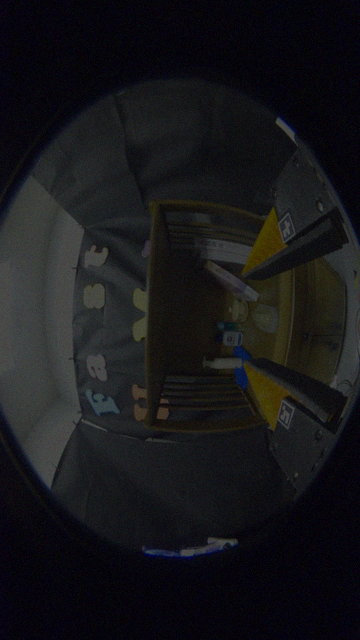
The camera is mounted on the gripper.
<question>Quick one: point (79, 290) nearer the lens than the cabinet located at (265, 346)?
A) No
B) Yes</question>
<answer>A</answer>
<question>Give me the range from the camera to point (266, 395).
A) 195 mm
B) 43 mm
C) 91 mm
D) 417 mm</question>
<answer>C</answer>
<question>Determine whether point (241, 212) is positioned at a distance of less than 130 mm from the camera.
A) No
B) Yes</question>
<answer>A</answer>
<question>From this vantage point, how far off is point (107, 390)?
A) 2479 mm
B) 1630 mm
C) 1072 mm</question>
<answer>C</answer>
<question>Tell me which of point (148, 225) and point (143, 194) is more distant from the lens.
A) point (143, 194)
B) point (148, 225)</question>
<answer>B</answer>
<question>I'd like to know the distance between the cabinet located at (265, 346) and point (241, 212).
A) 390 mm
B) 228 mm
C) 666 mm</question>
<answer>A</answer>
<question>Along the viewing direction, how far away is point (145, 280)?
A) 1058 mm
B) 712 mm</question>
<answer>A</answer>
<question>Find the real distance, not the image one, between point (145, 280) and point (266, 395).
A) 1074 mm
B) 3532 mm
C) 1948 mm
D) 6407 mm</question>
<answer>A</answer>
